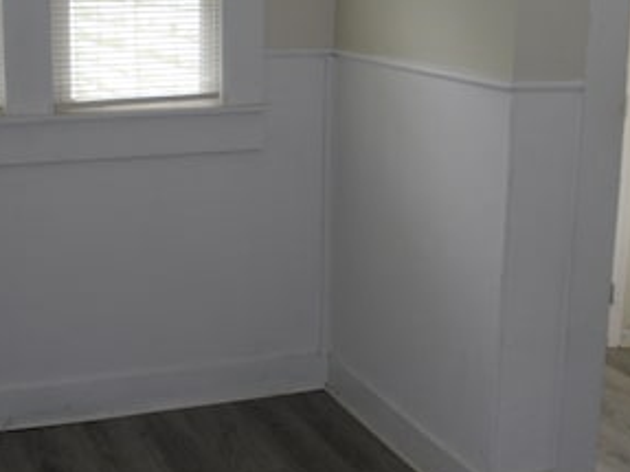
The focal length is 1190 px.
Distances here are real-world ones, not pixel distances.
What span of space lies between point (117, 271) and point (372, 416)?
3.46ft

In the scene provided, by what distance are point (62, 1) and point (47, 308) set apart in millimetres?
1073

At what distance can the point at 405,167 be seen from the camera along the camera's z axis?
3.97 metres

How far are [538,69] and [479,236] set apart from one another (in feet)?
1.75

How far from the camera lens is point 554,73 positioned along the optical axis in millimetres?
3321

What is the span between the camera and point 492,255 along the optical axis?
347cm

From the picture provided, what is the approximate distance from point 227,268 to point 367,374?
0.65m

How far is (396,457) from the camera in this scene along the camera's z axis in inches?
159

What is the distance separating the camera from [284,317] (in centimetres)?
457

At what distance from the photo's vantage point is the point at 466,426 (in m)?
3.68

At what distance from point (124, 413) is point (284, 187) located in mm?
1021

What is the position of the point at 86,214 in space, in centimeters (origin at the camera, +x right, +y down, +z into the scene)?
(-80, -8, 419)

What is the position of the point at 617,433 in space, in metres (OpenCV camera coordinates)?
(1.07, 0.70, 4.24)

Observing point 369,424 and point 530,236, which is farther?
point 369,424

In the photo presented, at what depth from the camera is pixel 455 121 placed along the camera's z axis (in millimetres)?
3614

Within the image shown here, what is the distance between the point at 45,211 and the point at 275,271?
903mm

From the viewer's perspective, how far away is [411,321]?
157 inches

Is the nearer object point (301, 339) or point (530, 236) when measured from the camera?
point (530, 236)

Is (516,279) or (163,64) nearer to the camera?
(516,279)

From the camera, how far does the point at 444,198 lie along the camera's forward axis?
12.2 feet

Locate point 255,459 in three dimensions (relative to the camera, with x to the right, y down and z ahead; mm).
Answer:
(-199, 752, 4012)
